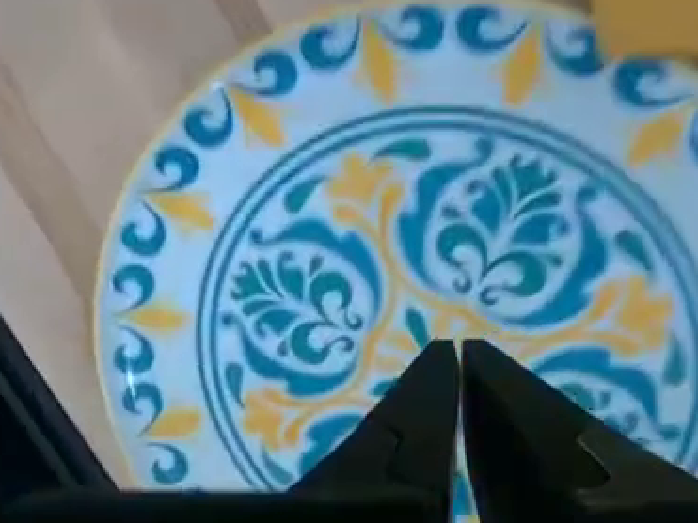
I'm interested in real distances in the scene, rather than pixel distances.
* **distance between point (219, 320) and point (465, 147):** 9 centimeters
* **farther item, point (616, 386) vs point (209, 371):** Point (209, 371)
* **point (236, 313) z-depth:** 19 centimeters
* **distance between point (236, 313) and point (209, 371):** 2 centimeters
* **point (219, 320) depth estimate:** 20 centimeters
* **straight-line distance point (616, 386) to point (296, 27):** 13 centimeters
